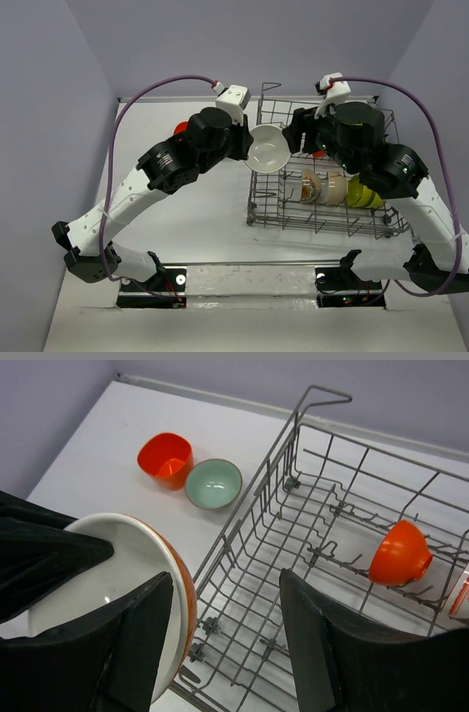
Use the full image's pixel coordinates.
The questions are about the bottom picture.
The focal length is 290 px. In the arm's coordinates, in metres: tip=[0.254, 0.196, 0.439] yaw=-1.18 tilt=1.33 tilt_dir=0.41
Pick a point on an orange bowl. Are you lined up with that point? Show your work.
Orange bowl: pixel (399, 552)
Going straight down, the gripper lands at: (259, 647)
Error right in the picture ≈ 0.215 m
Error up in the picture ≈ 0.115 m
Picture right, in the arm's axes = (cos(yaw), sin(yaw)) = (cos(-1.18), sin(-1.18)) = (0.381, -0.925)
Picture up, in the arm's axes = (-sin(yaw), cos(yaw)) = (0.925, 0.381)
Move = error right * picture right + error up * picture up = 0.215 * (0.381, -0.925) + 0.115 * (0.925, 0.381) = (0.188, -0.155) m
Goal = tip + move = (0.254, 0.196) + (0.188, -0.155) = (0.442, 0.041) m
Length of the move = sqrt(0.188^2 + (-0.155)^2) = 0.244 m
Lined up (within 0.02 m)? 0.244 >= 0.02, so no
